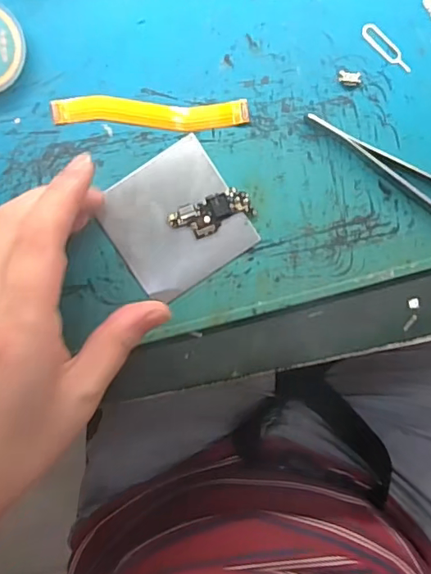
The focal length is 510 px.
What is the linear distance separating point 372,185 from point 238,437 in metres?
0.28

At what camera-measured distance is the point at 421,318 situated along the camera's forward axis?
0.28 metres

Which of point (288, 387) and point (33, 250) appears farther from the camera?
point (288, 387)

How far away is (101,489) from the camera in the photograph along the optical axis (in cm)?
49.1

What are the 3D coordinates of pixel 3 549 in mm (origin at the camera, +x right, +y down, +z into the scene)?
(-428, 532, 996)

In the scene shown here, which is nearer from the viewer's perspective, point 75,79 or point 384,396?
point 75,79

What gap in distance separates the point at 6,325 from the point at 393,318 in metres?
0.20

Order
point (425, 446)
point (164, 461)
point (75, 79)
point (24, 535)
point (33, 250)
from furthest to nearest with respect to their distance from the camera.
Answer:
point (24, 535), point (425, 446), point (164, 461), point (75, 79), point (33, 250)

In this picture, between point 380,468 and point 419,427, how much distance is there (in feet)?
0.29

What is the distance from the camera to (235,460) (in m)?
0.46

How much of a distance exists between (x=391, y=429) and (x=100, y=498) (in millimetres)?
303

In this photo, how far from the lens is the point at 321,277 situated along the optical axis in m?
0.27

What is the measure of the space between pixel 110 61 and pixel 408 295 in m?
0.20

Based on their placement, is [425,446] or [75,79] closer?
[75,79]

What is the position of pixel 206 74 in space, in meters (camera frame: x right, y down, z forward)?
(-0.005, -0.111, 0.271)

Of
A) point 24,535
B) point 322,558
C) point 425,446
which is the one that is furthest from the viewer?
point 24,535

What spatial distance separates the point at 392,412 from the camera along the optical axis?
0.52 m

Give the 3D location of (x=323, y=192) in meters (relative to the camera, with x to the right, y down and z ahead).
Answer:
(0.058, -0.050, 0.273)

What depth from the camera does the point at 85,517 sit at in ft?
1.61

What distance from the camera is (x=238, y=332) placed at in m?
0.28

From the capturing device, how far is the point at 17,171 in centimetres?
26.8

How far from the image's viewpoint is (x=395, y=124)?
27.3 cm

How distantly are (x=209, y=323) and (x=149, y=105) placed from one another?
11.9 centimetres
